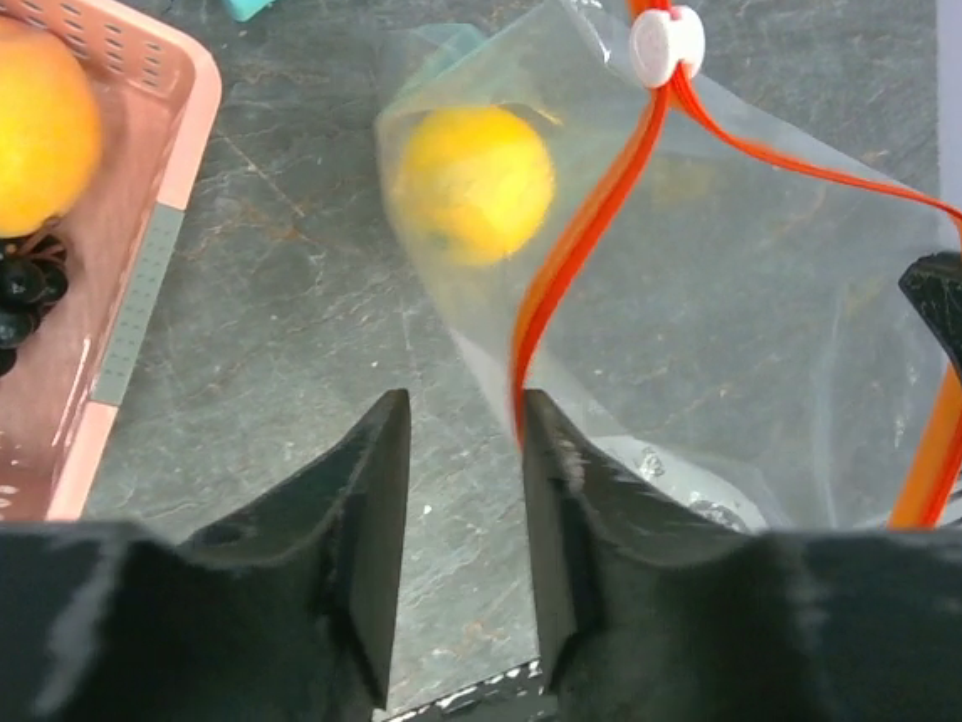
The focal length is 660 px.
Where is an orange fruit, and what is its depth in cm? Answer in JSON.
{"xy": [14, 118], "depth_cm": 23.0}
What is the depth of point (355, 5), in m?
0.36
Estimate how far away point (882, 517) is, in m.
0.61
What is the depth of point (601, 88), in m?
0.43
